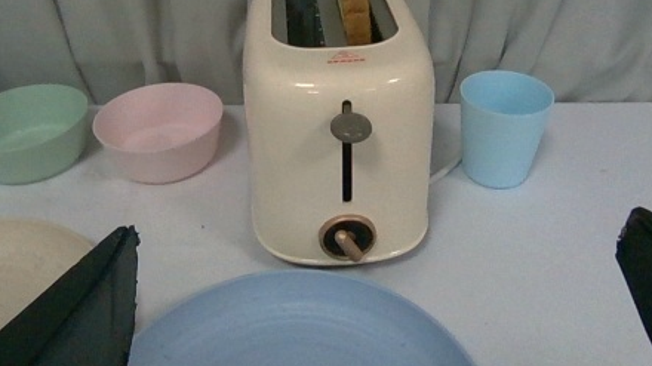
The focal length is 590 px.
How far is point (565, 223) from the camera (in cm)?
47.1
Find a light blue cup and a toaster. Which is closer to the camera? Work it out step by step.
Light blue cup: pixel (509, 148), depth ≈ 47.9 cm
Toaster: pixel (338, 113), depth ≈ 35.7 cm
Compare the depths: 35.7 < 47.9
Answer: toaster
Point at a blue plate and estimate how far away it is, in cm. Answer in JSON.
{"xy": [288, 357], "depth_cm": 36.3}
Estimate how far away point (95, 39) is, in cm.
58.6
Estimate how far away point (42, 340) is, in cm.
7.4
